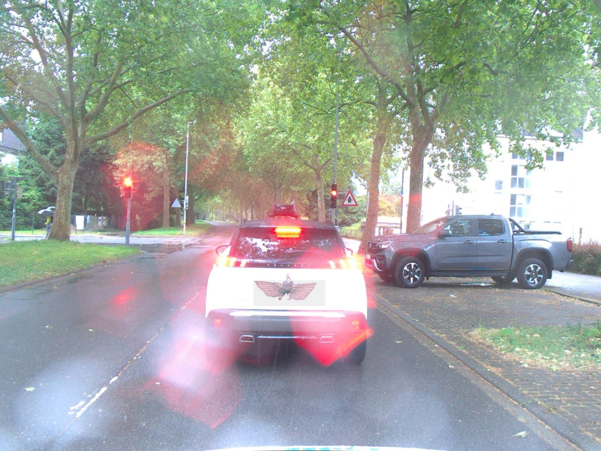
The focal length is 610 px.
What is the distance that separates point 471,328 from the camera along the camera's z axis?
899 cm

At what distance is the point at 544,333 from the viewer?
8.10 metres

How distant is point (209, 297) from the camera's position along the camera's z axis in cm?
614

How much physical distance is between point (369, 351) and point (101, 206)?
2517 inches

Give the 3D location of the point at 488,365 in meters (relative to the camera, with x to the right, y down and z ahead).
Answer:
(2.06, 1.46, 6.64)

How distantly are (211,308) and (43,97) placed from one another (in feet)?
106

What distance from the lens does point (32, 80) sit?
98.9 ft

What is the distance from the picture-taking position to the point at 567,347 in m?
7.21

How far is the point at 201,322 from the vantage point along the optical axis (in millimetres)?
6195

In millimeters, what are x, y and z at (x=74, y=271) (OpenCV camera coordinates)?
(-6261, 1198, 16775)

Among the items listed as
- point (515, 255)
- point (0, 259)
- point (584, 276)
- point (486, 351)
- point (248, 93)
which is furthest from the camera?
point (248, 93)

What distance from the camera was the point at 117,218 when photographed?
71.2 m

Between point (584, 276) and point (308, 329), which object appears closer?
point (308, 329)

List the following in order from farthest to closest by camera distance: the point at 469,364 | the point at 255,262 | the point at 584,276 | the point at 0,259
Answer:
the point at 584,276 > the point at 0,259 > the point at 469,364 > the point at 255,262

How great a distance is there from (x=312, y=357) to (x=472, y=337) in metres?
3.11

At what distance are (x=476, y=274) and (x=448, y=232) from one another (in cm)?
128

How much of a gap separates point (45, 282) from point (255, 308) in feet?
32.1

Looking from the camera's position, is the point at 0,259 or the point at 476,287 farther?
the point at 0,259

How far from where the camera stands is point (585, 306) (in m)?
12.0

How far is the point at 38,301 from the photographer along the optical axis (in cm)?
1087

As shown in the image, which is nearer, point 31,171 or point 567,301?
point 567,301

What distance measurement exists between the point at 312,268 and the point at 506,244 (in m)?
10.7

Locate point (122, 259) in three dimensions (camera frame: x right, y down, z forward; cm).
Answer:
(-656, 119, 2232)
